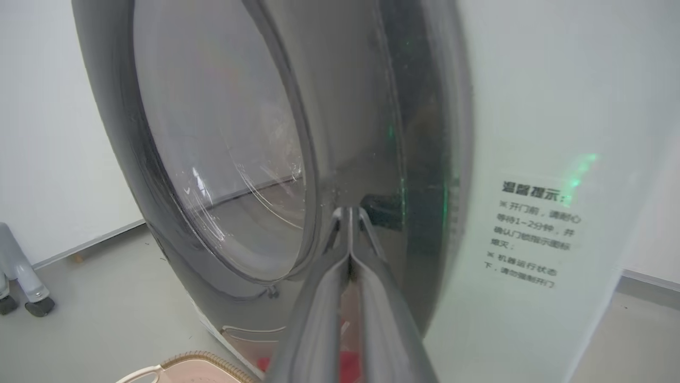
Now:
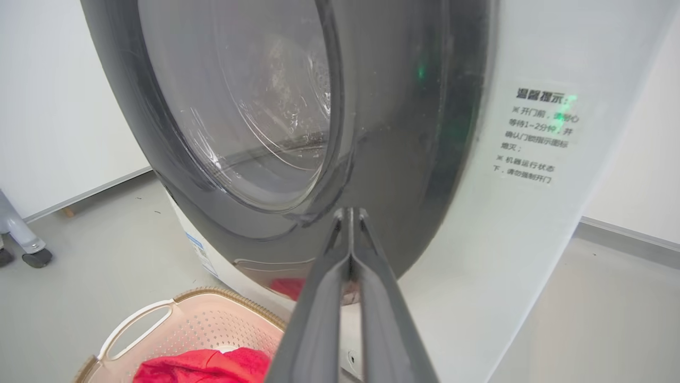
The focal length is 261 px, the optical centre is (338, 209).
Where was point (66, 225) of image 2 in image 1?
[73, 272]
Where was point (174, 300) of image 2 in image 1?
[161, 366]
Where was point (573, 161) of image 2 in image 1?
[579, 267]
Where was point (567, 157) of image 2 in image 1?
[570, 261]
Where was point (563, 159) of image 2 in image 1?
[566, 263]
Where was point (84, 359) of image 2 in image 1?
out of view
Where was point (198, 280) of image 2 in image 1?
[194, 336]
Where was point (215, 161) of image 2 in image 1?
[209, 223]
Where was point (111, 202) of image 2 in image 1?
[120, 248]
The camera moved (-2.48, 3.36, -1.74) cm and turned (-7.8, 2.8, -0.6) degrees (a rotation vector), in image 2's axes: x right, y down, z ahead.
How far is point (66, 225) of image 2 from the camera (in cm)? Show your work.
In image 1: (73, 272)
Lens distortion: too large to triangulate
Estimated depth ≈ 82.2 cm
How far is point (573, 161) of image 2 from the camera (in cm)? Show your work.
In image 1: (579, 267)
Lens distortion: too large to triangulate
Estimated depth ≈ 12.6 cm
